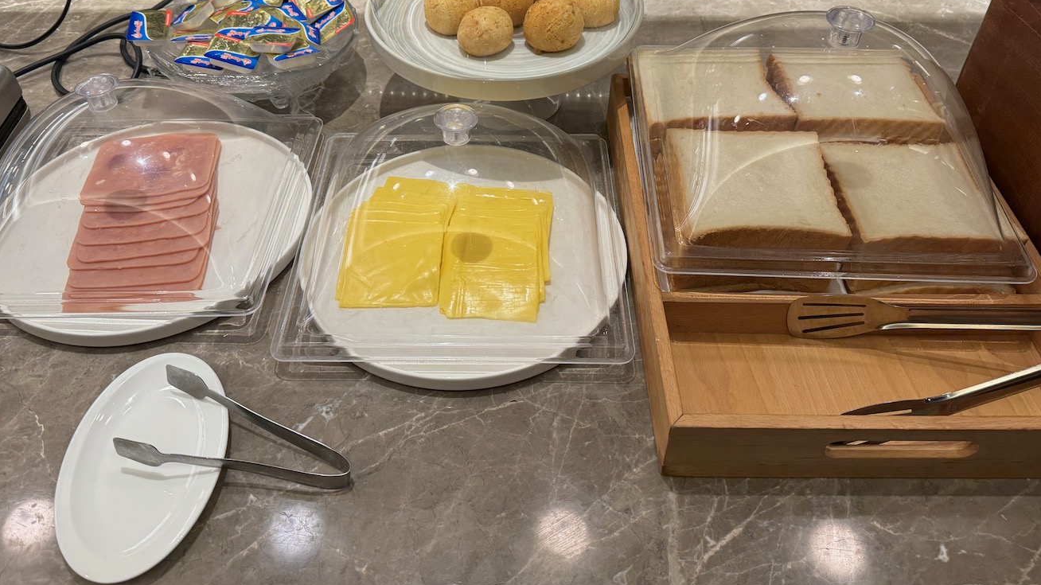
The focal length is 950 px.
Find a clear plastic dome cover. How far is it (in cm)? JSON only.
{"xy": [135, 208], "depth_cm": 83.0}
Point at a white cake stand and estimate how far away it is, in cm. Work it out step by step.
Pixel: (510, 62)
Endpoints: (369, 33), (632, 45)
Span in pixels = √((632 − 369)² + (45 − 33)²) = 263 px
Actual span ≈ 24.9 cm
Depth = focal length × actual span ÷ span in pixels = 950 × 24.9 ÷ 263 = 89.9 cm
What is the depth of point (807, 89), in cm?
85.3
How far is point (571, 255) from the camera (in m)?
0.816
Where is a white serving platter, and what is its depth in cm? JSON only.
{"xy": [60, 210], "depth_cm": 85.1}
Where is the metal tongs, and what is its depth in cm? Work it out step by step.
Pixel: (261, 423)
Endpoints: (115, 437), (352, 468)
Span in pixels = √((352 − 115)² + (468 − 437)²) = 239 px
Actual span ≈ 17.4 cm
Depth = focal length × actual span ÷ span in pixels = 950 × 17.4 ÷ 239 = 69.2 cm
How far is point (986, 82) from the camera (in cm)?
85.8
